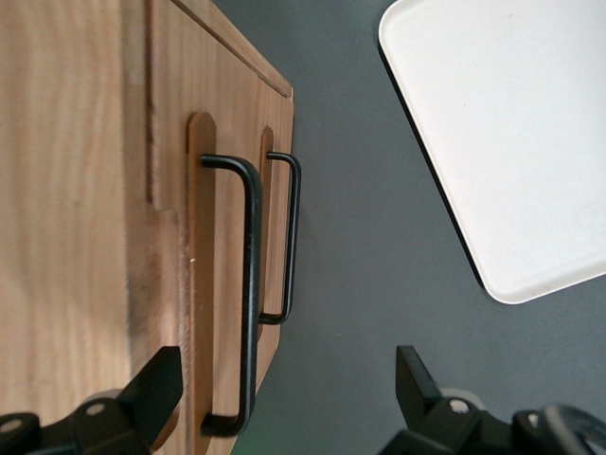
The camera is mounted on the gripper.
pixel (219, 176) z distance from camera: 217mm.
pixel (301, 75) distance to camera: 440mm.
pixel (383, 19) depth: 411mm.
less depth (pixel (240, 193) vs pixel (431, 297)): Pixel (240, 193).
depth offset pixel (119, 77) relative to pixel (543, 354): -330mm.
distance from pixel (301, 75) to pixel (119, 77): 340mm.
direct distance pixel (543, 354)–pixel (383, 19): 457mm.
